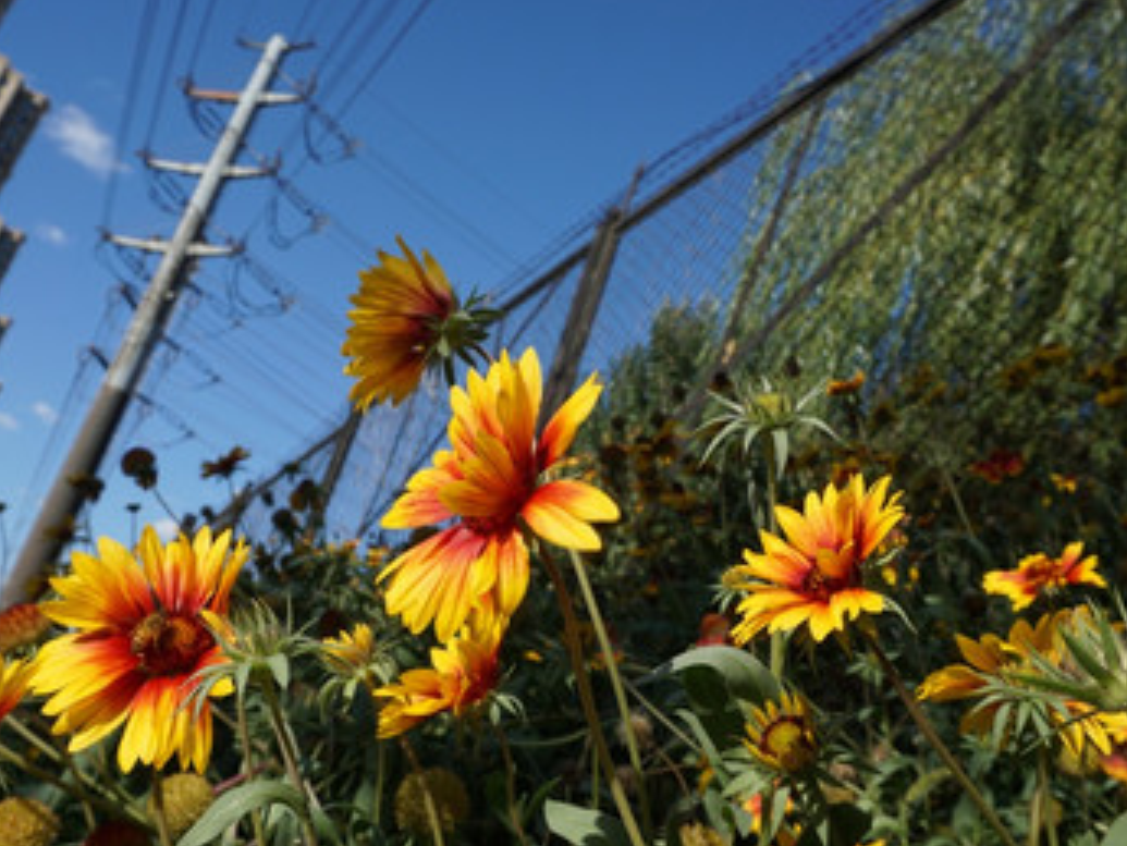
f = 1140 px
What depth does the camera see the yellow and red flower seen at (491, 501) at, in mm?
210 mm.
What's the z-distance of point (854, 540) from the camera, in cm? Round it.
25 cm.
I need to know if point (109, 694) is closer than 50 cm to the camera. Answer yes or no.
Yes.
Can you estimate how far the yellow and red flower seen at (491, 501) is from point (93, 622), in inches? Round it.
5 in.
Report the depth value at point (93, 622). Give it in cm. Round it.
27 cm.
